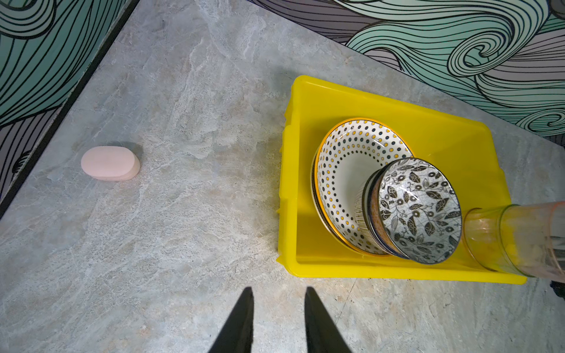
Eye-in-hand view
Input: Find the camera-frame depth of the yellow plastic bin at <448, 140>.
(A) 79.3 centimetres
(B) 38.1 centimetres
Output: B
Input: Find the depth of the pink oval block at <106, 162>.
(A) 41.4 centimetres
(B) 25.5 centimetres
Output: B
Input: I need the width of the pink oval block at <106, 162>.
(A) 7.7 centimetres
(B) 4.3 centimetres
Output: B
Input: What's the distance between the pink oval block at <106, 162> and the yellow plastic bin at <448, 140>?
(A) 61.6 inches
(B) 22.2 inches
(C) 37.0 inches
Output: B
